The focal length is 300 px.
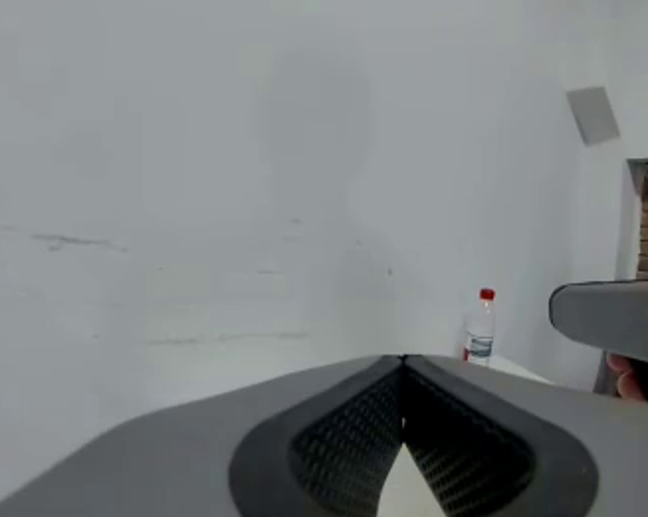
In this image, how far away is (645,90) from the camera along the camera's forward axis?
56.4 cm

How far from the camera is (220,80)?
18.16 inches

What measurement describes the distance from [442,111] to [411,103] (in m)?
0.092

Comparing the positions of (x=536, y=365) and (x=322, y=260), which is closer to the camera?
(x=322, y=260)

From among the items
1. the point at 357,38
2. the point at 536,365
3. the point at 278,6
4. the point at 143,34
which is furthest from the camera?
the point at 536,365

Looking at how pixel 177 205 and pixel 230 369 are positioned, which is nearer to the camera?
pixel 177 205

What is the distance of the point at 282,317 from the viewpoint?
0.575 meters

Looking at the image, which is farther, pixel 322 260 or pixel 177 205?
pixel 322 260

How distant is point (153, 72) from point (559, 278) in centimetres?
126.7

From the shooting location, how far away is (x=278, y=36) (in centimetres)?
46.7

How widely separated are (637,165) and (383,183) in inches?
43.25

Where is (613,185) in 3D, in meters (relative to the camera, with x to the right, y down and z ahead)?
(1.023, -0.225, 0.726)

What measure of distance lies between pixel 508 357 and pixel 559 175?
0.650m

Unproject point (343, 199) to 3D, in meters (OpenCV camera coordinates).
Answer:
(0.036, -0.114, 0.570)

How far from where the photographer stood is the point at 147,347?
1.672 feet

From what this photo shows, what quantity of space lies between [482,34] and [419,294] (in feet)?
2.403

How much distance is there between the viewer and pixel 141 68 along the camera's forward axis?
41.9 centimetres

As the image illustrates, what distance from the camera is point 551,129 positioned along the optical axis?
2.429 feet

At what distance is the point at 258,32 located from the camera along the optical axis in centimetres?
45.6

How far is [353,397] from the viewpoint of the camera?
0.086 metres

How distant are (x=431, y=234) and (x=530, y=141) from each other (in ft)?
1.579

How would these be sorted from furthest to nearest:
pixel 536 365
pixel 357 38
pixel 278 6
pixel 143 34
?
1. pixel 536 365
2. pixel 357 38
3. pixel 278 6
4. pixel 143 34

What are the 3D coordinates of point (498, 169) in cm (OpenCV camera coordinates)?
(46.3, -23.2, 68.2)
